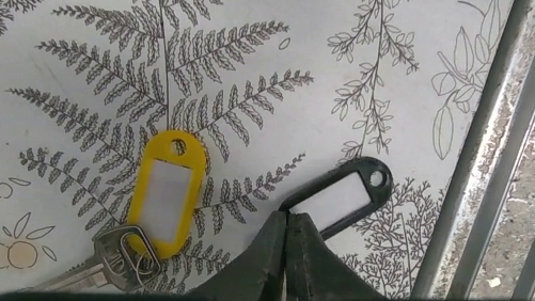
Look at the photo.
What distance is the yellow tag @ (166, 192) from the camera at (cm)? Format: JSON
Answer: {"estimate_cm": 15.0}
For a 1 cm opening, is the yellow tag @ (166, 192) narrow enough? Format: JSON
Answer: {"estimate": false}
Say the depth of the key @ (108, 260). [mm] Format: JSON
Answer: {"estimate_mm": 150}
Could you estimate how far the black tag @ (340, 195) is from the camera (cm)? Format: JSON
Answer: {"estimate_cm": 16.0}
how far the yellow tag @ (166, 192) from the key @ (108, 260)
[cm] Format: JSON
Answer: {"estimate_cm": 3.3}
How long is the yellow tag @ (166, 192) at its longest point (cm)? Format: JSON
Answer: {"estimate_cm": 4.3}
